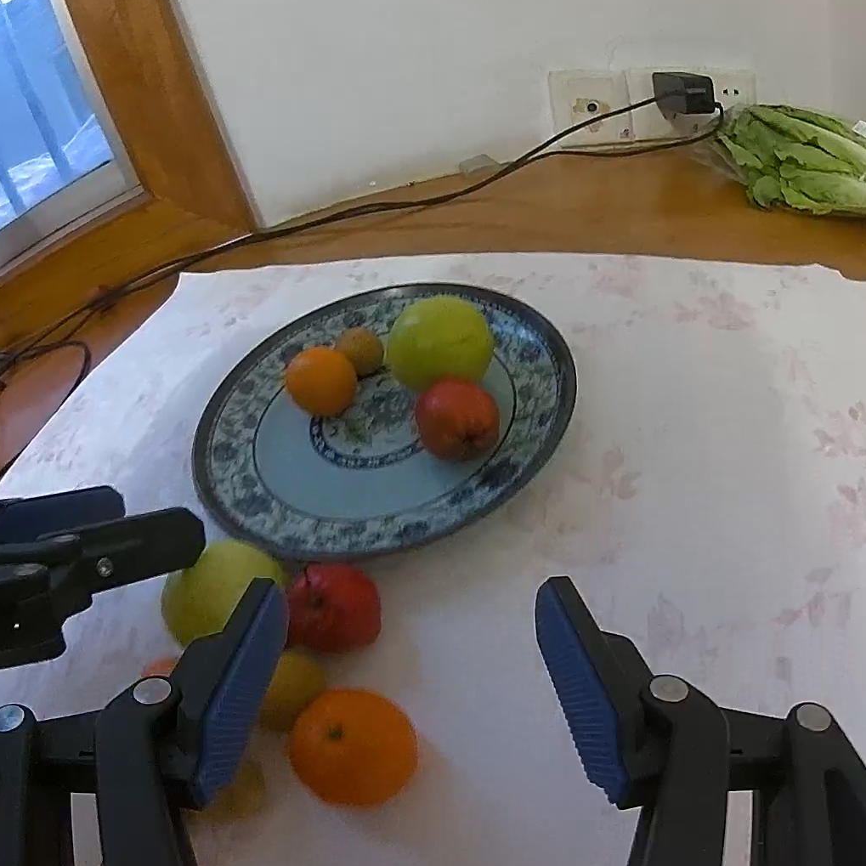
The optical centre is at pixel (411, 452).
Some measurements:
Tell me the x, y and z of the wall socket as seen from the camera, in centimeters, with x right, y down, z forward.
(24.2, -35.0, 44.7)
